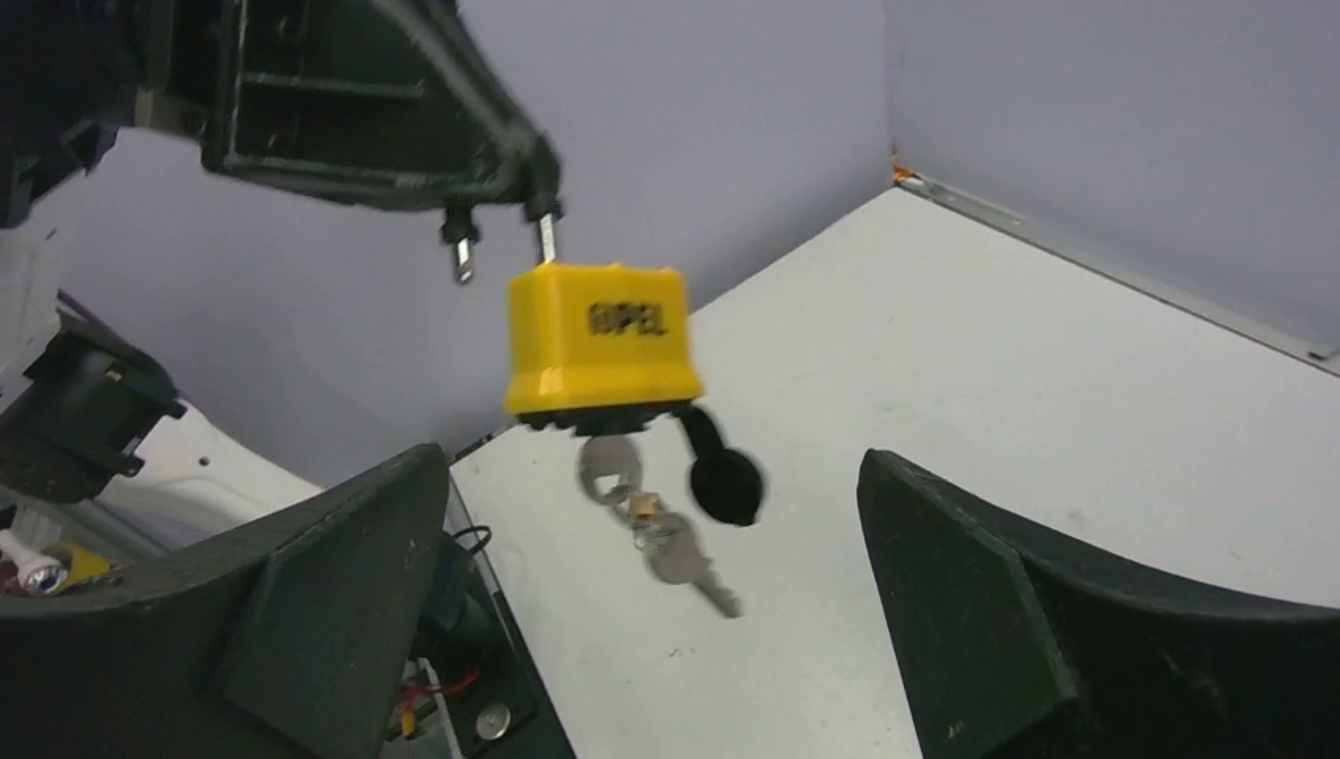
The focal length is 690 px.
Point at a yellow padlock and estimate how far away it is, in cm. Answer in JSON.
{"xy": [602, 359], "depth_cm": 15.8}
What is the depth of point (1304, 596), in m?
0.474
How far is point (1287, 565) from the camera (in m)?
0.490
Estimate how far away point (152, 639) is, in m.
0.063
